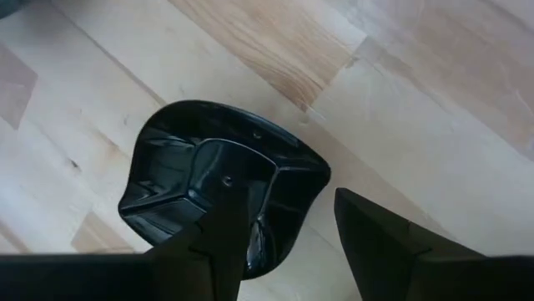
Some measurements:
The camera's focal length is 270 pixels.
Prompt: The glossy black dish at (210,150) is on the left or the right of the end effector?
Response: left

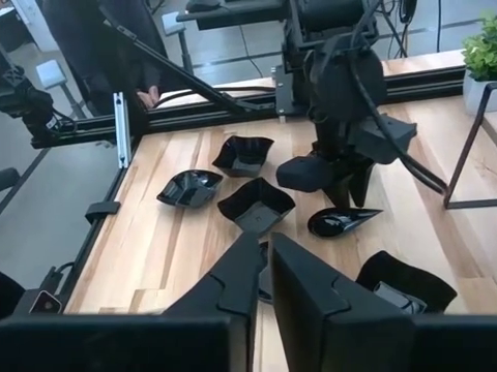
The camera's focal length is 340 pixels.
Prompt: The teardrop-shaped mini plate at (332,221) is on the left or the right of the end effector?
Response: right

